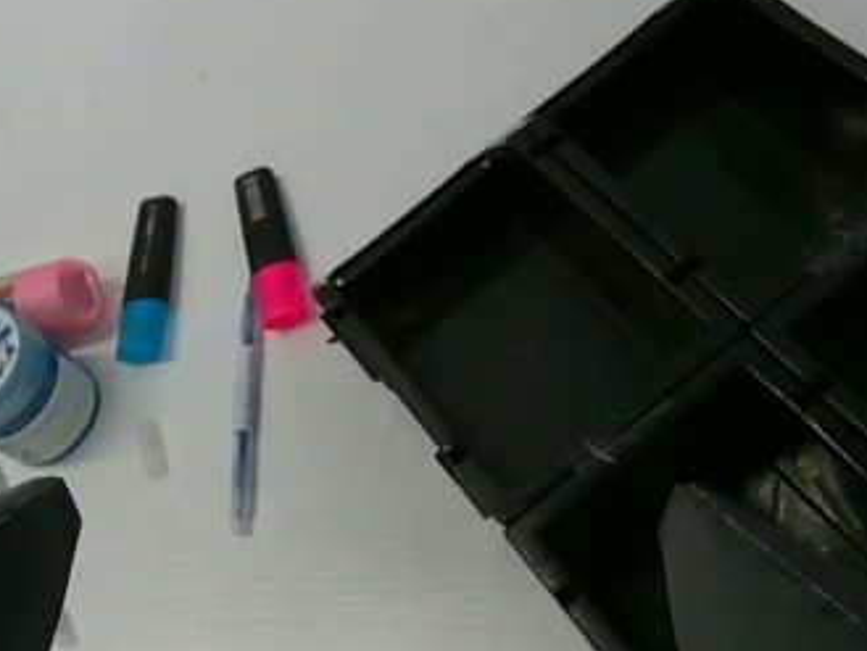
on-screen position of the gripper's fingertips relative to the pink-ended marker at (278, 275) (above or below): below
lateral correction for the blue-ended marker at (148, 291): left
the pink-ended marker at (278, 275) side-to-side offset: left 0.062 metres
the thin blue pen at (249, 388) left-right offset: left 0.076 metres
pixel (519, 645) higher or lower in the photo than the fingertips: lower
